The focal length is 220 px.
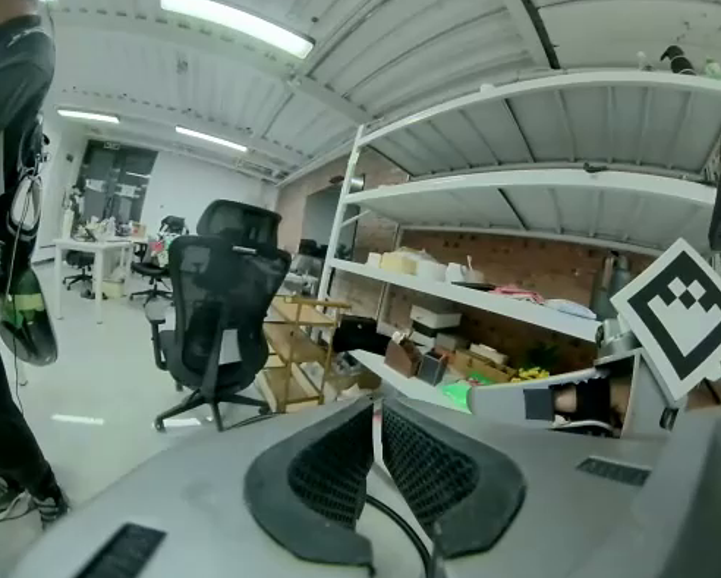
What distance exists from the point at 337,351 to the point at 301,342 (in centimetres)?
34.4

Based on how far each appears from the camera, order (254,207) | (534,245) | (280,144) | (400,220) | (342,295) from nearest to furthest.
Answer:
(254,207), (534,245), (400,220), (342,295), (280,144)

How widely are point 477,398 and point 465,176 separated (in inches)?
32.60

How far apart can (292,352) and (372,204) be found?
3.263 ft

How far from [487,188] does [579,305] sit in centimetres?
49.2

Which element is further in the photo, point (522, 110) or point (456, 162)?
point (456, 162)

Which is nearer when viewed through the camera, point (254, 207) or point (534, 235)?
point (254, 207)

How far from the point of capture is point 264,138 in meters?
3.47

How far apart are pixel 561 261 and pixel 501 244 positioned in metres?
0.37

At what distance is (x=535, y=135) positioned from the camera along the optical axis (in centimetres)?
77.0

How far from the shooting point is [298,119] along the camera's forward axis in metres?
2.75

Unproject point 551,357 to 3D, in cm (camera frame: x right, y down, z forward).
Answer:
(80.7, 29.2, 72.8)

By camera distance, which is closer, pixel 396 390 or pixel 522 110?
pixel 522 110

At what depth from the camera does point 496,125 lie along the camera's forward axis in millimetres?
821

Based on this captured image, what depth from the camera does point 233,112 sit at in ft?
8.66

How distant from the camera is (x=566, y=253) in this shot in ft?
2.91

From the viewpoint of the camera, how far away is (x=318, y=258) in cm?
222.4

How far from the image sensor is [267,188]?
4758 millimetres

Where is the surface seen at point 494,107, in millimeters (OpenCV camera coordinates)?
(571, -802, 709)

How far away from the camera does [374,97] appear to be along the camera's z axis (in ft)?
6.66

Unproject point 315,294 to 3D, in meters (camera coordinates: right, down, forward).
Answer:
(-0.450, 0.051, 2.217)

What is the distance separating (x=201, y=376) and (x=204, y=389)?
60 mm

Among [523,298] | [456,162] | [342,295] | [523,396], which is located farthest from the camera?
[342,295]
